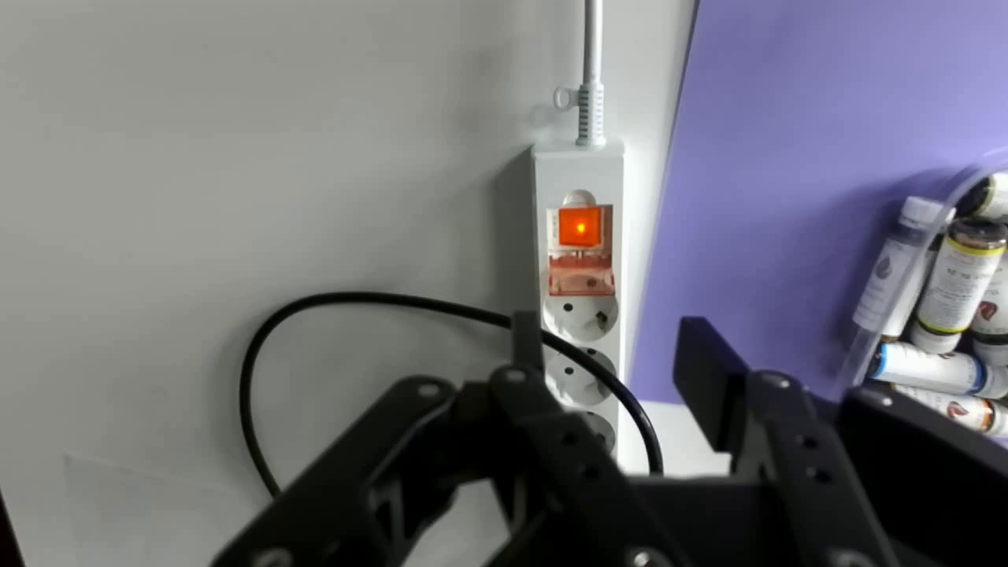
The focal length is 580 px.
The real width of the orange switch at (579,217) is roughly 0.02m.
